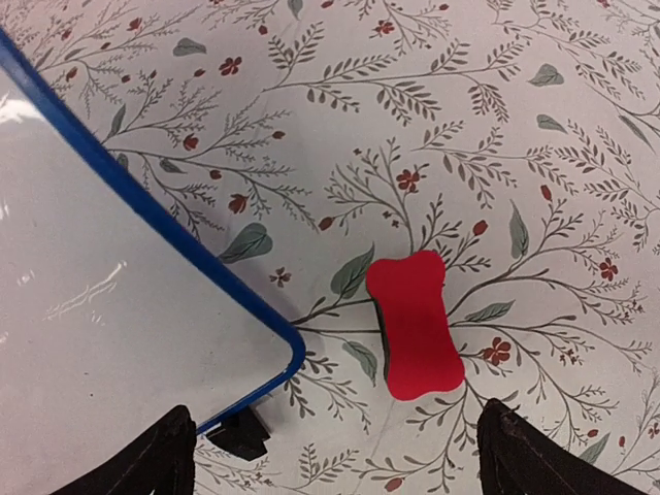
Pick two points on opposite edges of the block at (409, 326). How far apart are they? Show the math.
Real span ~ 3.1 cm
Edges: (383, 332), (447, 319)
Apparent span = sqrt((447 - 383)**2 + (332 - 319)**2) = 65 px
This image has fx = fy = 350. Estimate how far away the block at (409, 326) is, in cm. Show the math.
Depth = focal length * real span / apparent span = 350 * 3.1 / 65 = 16.7 cm
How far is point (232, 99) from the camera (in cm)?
20.6
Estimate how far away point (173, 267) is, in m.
0.104
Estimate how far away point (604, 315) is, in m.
0.165
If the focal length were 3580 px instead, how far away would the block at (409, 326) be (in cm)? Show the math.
Depth = focal length * real span / apparent span = 3580 * 3.1 / 65 = 170.7 cm
